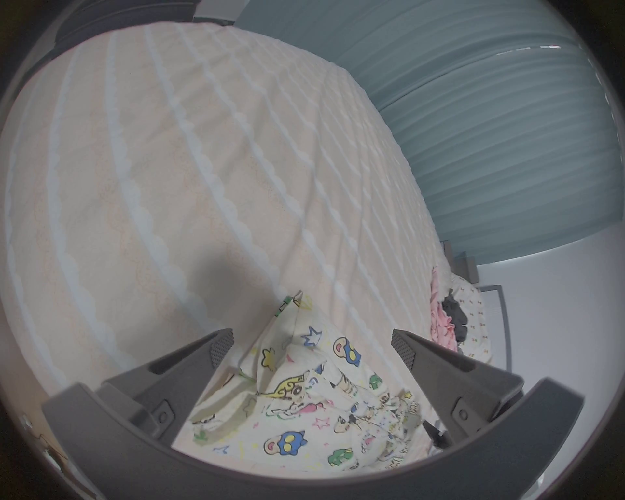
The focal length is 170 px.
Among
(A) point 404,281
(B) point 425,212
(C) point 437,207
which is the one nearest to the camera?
(A) point 404,281

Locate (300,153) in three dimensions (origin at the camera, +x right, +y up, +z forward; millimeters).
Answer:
(-19, 157, 249)

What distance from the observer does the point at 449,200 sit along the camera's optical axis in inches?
43.65

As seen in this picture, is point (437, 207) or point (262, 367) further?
point (437, 207)

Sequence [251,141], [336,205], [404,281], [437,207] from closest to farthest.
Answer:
[251,141] → [336,205] → [404,281] → [437,207]

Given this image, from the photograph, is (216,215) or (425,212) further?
(425,212)

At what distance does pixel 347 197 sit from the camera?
311 millimetres

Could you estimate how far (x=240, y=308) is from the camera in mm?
148

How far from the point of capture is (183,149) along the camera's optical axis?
0.436 ft

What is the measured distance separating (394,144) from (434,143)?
461 mm

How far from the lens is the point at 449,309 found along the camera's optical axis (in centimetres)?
65.1

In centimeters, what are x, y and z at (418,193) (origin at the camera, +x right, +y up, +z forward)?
(64.9, 34.6, 89.1)

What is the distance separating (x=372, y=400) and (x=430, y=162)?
144.5cm

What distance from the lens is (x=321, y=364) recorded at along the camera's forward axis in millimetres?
149

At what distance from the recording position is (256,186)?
186 millimetres

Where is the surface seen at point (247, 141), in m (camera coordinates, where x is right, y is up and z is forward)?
(-0.083, 0.141, 0.188)

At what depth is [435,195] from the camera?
1.152 m

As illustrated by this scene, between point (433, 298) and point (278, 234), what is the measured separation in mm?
711

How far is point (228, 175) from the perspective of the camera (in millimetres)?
164

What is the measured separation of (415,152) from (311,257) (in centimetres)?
134.1

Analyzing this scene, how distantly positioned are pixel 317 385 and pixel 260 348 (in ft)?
0.228

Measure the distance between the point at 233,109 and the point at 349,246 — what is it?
10.92 inches

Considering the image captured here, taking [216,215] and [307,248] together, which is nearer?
[216,215]
